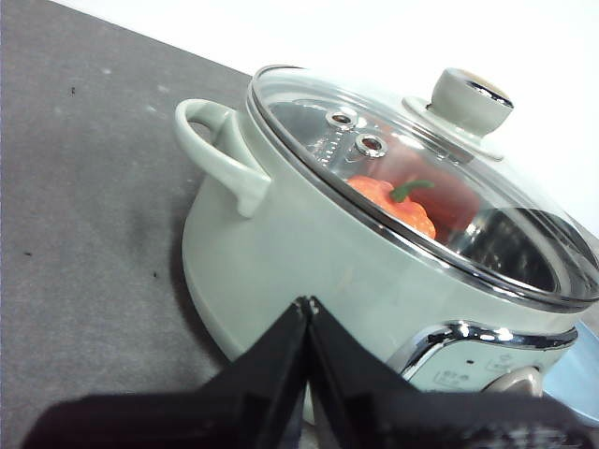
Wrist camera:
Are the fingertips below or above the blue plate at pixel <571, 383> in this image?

above

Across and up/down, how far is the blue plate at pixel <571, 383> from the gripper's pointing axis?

0.256 meters right and 0.216 meters down

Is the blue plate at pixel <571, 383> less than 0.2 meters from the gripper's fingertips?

nope

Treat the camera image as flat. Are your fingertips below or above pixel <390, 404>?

above

